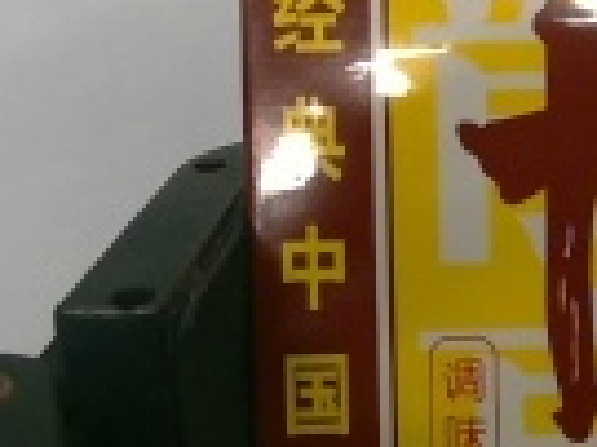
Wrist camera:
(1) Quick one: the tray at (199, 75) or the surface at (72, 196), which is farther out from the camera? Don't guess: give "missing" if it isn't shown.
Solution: missing
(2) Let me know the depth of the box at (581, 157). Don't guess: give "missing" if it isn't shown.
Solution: 3.2 inches.
